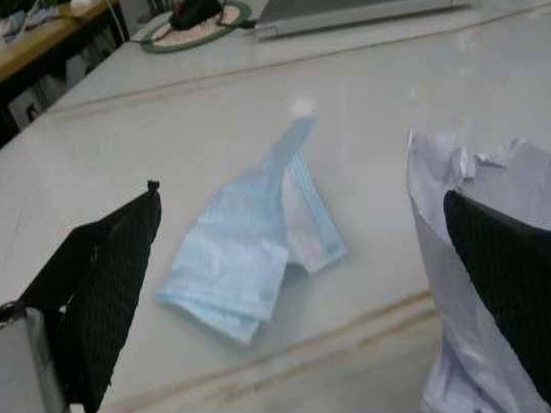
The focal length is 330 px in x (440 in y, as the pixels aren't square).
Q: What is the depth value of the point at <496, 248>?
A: The depth is 97 mm.
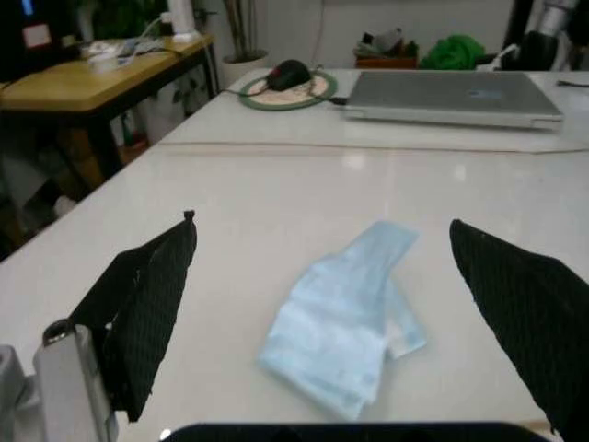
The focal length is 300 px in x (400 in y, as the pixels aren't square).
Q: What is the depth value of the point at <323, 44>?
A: The depth is 2318 mm.
